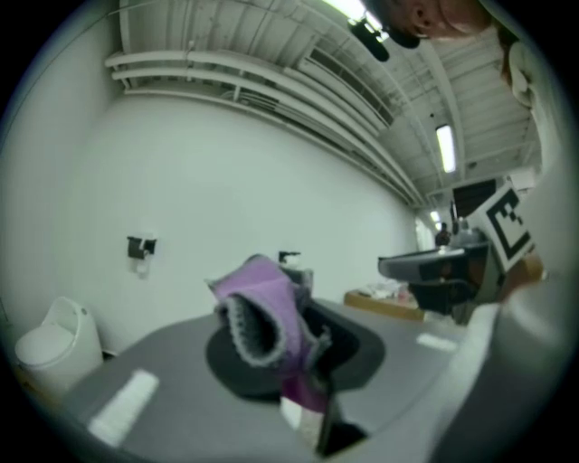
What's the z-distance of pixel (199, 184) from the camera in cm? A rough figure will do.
88 centimeters
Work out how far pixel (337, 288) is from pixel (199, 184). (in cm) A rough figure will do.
167 centimeters
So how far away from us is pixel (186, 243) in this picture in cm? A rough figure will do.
81 centimeters
